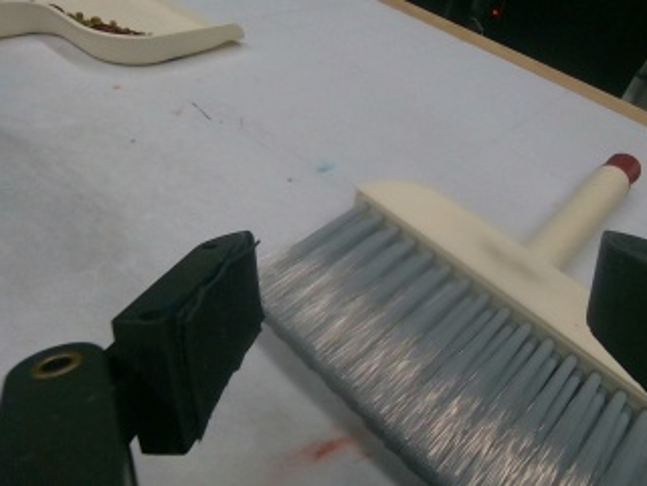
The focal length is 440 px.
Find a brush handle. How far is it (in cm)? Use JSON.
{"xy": [565, 233], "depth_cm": 21.5}
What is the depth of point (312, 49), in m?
0.355
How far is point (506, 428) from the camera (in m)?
0.140
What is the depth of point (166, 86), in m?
0.273
